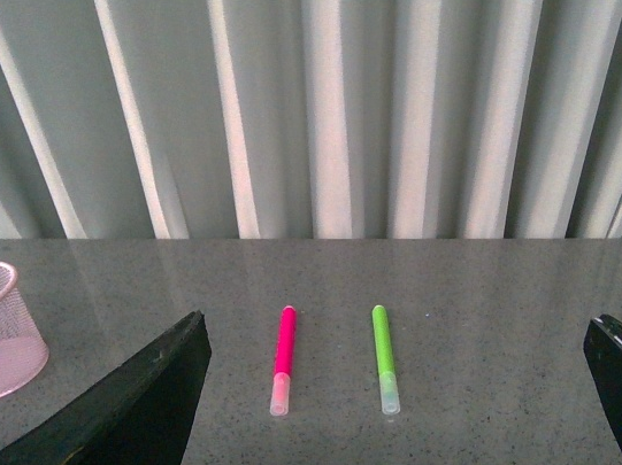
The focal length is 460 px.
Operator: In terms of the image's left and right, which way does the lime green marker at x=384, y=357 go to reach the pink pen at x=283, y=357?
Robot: Left.
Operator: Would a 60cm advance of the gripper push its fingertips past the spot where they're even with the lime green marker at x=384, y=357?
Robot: Yes.
